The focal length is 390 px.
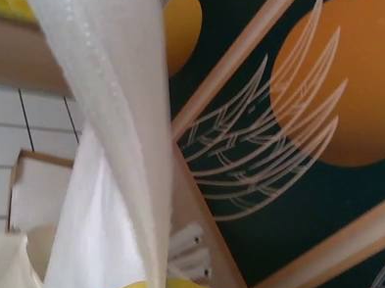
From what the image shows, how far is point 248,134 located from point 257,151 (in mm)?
34

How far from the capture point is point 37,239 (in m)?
0.416

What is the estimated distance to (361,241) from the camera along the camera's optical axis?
49.3cm

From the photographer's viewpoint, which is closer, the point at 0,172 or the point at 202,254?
the point at 202,254

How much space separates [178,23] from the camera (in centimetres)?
79.2

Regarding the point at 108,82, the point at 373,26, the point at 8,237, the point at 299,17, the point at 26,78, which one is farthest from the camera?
the point at 26,78

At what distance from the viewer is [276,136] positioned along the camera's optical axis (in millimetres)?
599

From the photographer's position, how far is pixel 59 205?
0.591 m

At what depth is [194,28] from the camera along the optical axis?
756 millimetres

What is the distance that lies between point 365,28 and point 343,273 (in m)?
0.312

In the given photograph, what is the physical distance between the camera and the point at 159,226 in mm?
73

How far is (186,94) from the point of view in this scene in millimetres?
755

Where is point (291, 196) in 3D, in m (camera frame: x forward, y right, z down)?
(0.570, 0.141, 0.076)

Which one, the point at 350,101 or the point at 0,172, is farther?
the point at 0,172

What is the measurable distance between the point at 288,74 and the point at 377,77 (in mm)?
128

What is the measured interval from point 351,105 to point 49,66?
2.069 ft

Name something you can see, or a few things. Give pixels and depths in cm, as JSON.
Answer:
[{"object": "sheet", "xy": [104, 71], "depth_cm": 7.5}]

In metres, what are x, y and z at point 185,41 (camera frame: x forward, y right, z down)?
(0.772, -0.015, -0.200)
